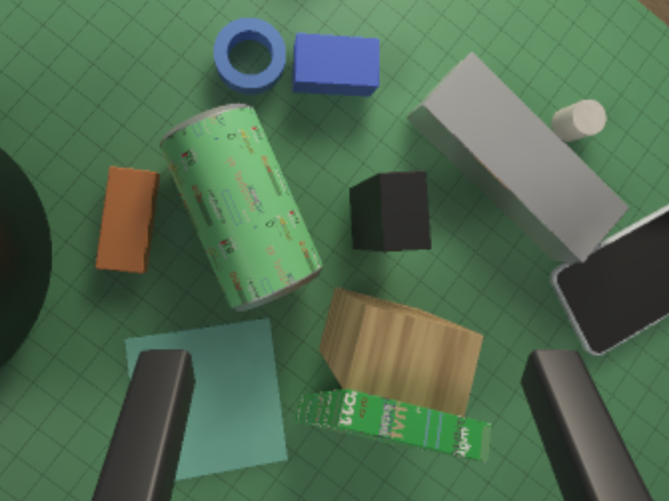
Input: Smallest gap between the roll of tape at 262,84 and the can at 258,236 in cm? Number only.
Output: 1.8
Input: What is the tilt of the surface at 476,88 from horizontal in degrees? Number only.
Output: 0
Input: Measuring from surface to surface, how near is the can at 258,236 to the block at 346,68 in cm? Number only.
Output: 3.5
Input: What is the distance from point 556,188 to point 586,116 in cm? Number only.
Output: 6.4
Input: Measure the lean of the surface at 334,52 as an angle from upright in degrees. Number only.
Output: 90
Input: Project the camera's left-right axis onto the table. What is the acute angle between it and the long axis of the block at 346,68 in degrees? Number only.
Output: 1
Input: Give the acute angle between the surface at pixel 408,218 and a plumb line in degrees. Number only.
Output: 90
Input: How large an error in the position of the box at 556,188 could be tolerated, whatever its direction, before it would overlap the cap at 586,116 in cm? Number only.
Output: 2.1
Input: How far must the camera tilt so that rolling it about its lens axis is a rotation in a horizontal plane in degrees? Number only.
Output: 8
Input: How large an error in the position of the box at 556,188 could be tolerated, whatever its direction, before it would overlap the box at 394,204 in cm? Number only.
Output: 4.9
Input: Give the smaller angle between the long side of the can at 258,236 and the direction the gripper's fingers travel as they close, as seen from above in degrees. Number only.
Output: 66
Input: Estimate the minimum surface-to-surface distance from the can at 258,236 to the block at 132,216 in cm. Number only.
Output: 1.3
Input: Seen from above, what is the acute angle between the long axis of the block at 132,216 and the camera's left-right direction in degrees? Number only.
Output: 84
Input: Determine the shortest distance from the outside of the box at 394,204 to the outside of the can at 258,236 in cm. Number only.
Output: 2.8
